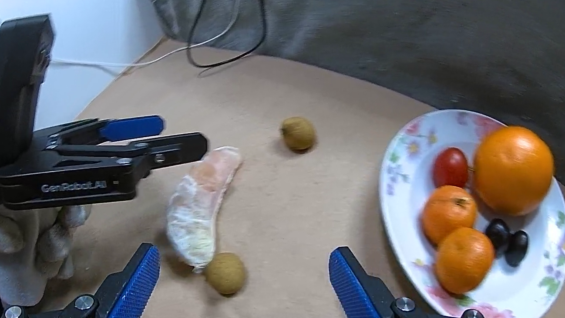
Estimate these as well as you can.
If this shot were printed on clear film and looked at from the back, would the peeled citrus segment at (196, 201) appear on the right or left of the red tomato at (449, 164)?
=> Right
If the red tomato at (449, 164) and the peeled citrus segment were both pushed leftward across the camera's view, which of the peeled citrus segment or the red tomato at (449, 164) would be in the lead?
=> The peeled citrus segment
